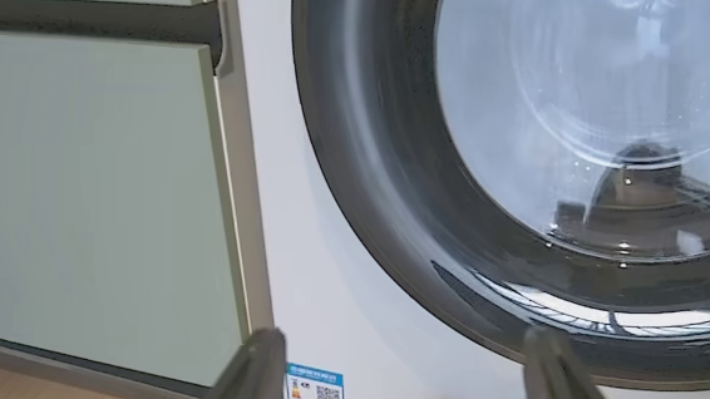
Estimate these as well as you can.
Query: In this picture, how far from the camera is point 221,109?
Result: approx. 52.9 centimeters
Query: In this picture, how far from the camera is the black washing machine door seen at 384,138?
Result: approx. 46.4 centimeters
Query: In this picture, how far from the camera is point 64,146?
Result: approx. 60.7 centimeters
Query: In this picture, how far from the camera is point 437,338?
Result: approx. 55.2 centimeters
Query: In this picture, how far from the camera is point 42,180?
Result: approx. 64.2 centimeters
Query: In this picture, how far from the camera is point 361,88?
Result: approx. 44.6 centimeters
